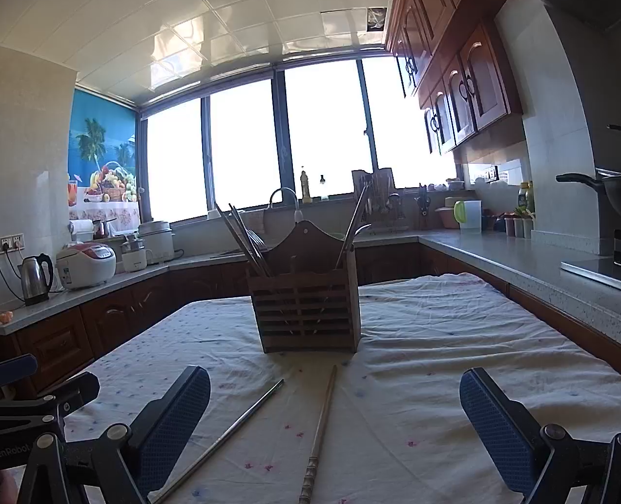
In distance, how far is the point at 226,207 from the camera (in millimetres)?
2367

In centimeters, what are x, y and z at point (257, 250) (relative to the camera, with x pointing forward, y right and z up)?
(44.9, -8.0, 0.3)

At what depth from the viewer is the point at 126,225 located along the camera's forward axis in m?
2.17

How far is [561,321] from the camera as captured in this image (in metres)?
0.32

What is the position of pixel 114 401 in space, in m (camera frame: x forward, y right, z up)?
(0.295, -0.261, -0.185)

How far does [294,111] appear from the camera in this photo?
220.9 centimetres

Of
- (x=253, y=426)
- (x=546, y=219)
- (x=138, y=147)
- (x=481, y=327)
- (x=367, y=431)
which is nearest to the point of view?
(x=367, y=431)

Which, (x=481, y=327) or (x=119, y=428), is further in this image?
(x=481, y=327)

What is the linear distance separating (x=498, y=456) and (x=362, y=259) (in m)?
1.45

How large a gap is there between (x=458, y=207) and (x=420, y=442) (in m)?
1.27

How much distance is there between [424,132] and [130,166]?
2.41 meters

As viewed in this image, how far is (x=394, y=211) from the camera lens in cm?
179.7

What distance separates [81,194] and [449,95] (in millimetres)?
2395

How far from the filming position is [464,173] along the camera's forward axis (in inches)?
79.02

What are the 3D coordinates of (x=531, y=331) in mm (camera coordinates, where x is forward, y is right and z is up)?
(332, 314, -107)

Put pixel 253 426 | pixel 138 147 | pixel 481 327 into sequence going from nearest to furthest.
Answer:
1. pixel 253 426
2. pixel 481 327
3. pixel 138 147

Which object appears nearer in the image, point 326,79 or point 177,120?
point 326,79

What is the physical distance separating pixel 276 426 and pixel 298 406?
38 mm

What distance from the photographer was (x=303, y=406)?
0.911 ft

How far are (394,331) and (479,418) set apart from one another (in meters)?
0.37

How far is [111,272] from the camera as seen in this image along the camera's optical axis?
4.234 ft

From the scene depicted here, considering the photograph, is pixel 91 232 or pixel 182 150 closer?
pixel 91 232

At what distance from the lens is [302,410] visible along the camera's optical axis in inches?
10.65
